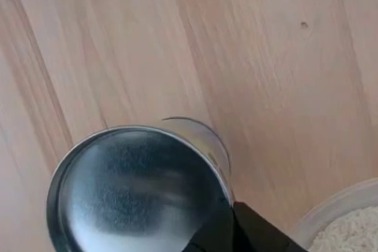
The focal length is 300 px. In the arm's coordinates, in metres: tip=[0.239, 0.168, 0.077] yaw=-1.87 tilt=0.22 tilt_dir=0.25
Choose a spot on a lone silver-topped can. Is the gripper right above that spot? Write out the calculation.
Lone silver-topped can: pixel (137, 196)
Going straight down, the gripper lands at: (240, 168)
Error right in the image ~ -0.036 m
Error up in the image ~ 0.007 m, after correcting for the viewing angle (in raw pixels, the point is below the landing spot)
Image right, in the arm's axes = (cos(yaw), sin(yaw)) = (cos(-1.87), sin(-1.87)) = (-0.295, -0.956)
Image up, in the arm's axes = (-sin(yaw), cos(yaw)) = (0.956, -0.295)
Move = error right * image right + error up * image up = -0.036 * (-0.295, -0.956) + 0.007 * (0.956, -0.295) = (0.017, 0.032) m
Target = tip + move = (0.239, 0.168) + (0.017, 0.032) = (0.256, 0.200) m
Distance to move = sqrt(0.017**2 + 0.032**2) = 0.036 m
Lined up (within 0.02 m)? 0.036 >= 0.02, so no
